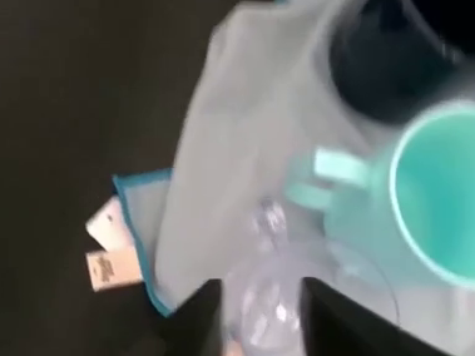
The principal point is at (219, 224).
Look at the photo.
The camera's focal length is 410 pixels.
(1) hey, could you tell me where the turquoise cup is compared to the gripper's fingertips? i'd like x, y, z in centimetres, with the camera's axes being x right, y down, z forward.
Solution: (11.8, -2.9, 13.0)
(2) hey, could you tell me where the mug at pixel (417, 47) is compared to the gripper's fingertips? i'd like x, y, z in centimetres, with the camera's axes being x right, y down, z forward.
Solution: (8.7, -10.8, 9.4)
